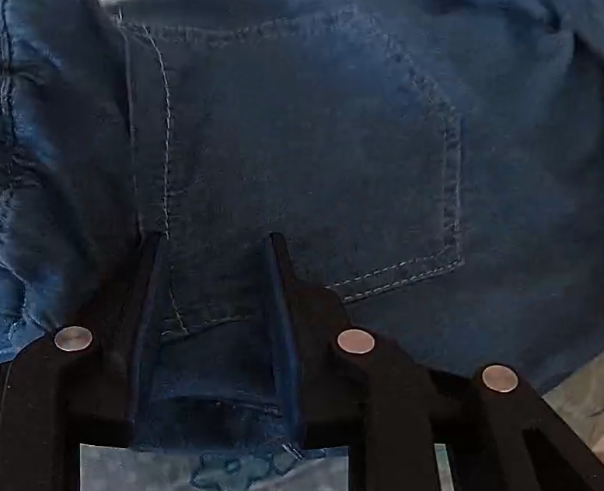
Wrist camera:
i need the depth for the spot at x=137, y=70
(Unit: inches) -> about 4.6 in
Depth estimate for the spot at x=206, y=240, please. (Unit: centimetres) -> about 12.3 cm
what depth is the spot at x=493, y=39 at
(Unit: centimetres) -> about 19.3 cm
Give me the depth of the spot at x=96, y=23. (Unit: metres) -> about 0.106 m
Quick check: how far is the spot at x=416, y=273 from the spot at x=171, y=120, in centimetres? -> about 8.4 cm
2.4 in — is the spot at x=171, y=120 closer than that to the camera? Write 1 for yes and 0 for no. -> 0
